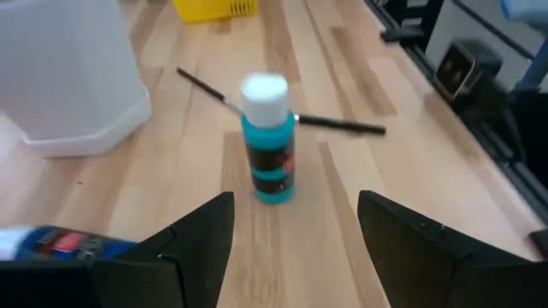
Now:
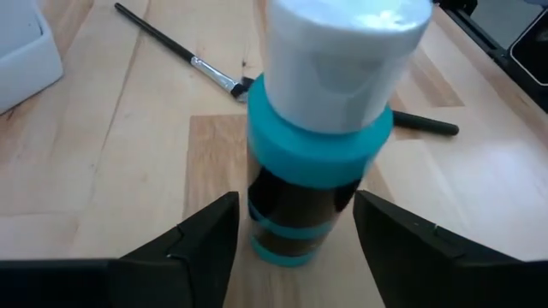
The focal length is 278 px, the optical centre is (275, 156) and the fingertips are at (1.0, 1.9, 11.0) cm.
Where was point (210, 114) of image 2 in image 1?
[235, 130]
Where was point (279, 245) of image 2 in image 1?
[265, 186]
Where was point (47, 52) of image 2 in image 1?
[146, 103]
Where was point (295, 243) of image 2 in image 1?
[273, 182]
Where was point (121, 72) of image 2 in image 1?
[183, 108]
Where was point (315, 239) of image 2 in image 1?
[284, 179]
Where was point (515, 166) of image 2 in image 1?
[423, 150]
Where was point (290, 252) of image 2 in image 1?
[274, 190]
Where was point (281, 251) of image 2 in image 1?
[268, 190]
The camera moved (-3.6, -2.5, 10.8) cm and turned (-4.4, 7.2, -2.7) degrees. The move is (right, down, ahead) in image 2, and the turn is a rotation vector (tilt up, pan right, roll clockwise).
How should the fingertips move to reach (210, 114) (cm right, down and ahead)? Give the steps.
In image 1: (235, 130)
Lens distortion: small, but the point shifts too little to triangulate reliably
Estimated depth ≈ 16.4 cm
Right of the camera = (x - centre x) · depth / focal length = (210 - 275) · 16.4 / 278 = -3.8 cm
Down from the camera = (y - centre y) · depth / focal length = (114 - 156) · 16.4 / 278 = -2.5 cm
From the fingertips = (right, down, depth) - fingertips = (-3.8, -2.5, 16.4) - (1.0, 1.9, 11.0) = (-4.8, -4.4, 5.4) cm
Between the fingers? no
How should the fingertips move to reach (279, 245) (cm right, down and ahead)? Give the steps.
In image 1: (265, 186)
Lens distortion: small
With the camera's turn undone = (265, 186) rotated by (4.4, -7.2, 2.7) degrees = (229, 163)
Disparity in y = 163 - 245 = -82 px
Pixels from centre = 163 - 156 = 7 px
Depth = (focal length · move down - pixels from centre · move ahead) / disparity = (278 · (-2.5) - 7 · 10.8) / (-82) = (-695 - 75.6) / (-82) = -770.6 / (-82) = 9.4 cm
Right of the camera = (x - centre x) · depth / focal length = (279 - 275) · 9.4 / 278 = 0.1 cm
Down from the camera = (y - centre y) · depth / focal length = (245 - 156) · 9.4 / 278 = 3.0 cm
From the fingertips = (right, down, depth) - fingertips = (0.1, 3.0, 9.4) - (1.0, 1.9, 11.0) = (-0.9, 1.1, -1.6) cm
Between the fingers? yes
